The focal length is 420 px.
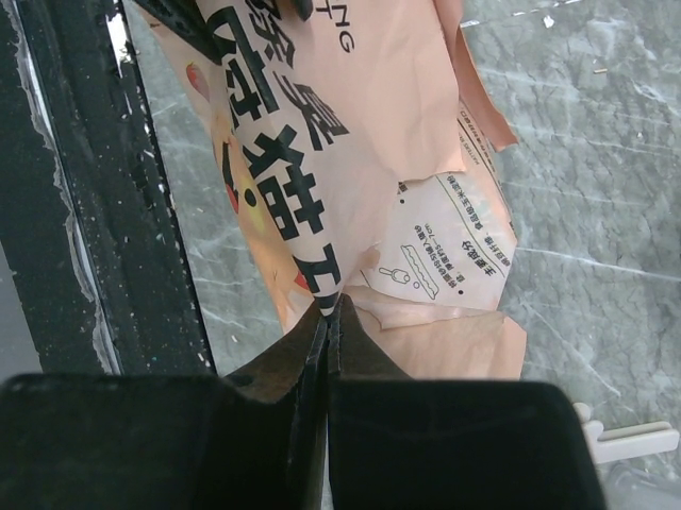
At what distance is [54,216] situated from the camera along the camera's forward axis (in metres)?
0.271

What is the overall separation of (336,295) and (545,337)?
216 mm

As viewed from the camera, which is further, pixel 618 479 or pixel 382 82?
pixel 618 479

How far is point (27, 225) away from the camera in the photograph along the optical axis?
273 mm

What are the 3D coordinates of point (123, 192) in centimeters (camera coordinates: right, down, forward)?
(-14.6, -3.9, 27.1)

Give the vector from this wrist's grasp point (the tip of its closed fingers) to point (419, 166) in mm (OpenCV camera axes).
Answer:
(33, -52, 13)

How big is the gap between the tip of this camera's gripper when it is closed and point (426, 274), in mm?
37

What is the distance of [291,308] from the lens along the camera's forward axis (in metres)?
0.175

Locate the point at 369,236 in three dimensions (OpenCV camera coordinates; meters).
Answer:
(0.007, -0.005, 0.131)

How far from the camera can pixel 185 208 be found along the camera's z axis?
0.273 meters

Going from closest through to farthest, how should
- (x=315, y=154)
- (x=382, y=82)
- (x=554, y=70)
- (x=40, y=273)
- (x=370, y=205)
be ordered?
(x=315, y=154) → (x=370, y=205) → (x=382, y=82) → (x=554, y=70) → (x=40, y=273)

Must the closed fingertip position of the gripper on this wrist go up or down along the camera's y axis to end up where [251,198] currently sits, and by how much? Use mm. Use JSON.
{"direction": "up", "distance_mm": 40}

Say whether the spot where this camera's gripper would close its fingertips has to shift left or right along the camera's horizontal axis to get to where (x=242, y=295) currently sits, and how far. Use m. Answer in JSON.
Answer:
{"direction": "left", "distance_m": 0.065}

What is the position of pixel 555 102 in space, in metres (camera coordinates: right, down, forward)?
(0.129, -0.093, 0.258)

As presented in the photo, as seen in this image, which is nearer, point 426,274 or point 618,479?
point 426,274

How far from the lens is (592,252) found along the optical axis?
0.269m

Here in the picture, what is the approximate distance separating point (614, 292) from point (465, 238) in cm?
16.9

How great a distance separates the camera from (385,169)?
0.138m

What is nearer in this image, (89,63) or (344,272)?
(344,272)

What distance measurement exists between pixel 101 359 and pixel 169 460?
30.1 cm

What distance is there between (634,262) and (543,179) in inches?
3.23

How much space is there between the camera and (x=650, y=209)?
0.264 meters

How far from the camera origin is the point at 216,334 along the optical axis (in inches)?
11.11

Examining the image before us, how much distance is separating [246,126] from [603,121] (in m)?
0.247

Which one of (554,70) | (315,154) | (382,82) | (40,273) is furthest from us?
(40,273)

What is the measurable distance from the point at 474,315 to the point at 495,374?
20 mm

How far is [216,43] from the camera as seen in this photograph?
0.100 meters
